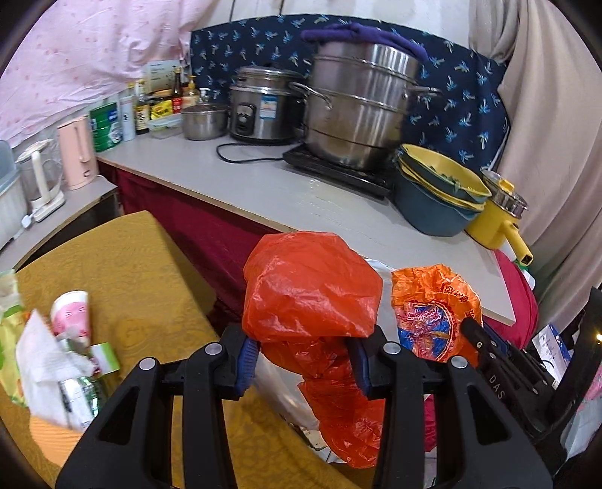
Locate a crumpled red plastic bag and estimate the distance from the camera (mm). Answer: 310,290, 87 mm
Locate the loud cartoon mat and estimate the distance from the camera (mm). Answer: loud cartoon mat not visible
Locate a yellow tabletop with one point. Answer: 124,271
